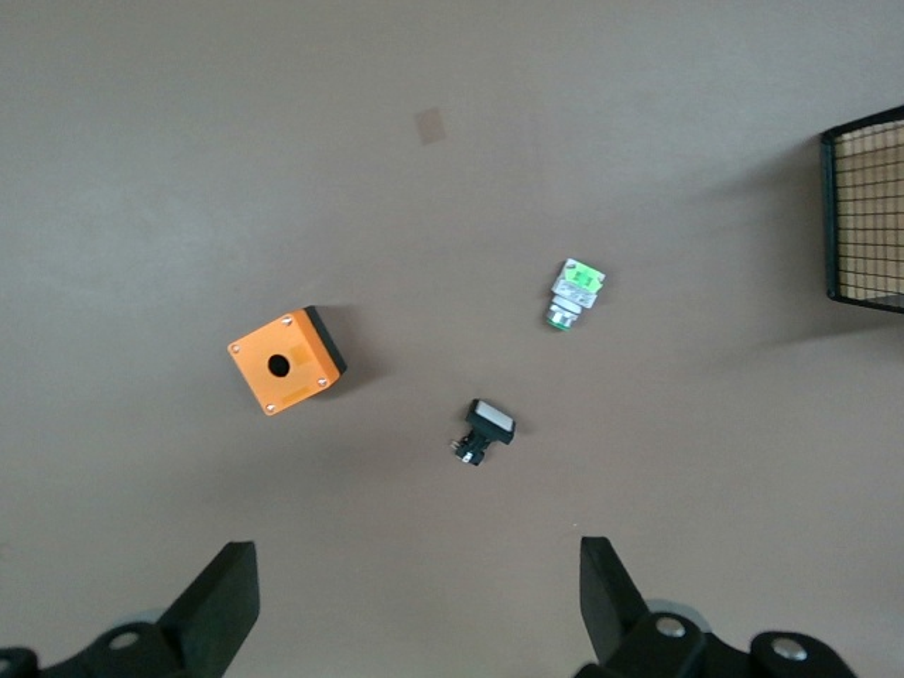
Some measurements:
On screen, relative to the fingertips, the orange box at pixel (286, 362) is higher.
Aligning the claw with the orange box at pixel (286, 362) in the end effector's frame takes 15.1 centimetres left and 1.5 centimetres up.
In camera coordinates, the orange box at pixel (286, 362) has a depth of 51.5 centimetres.
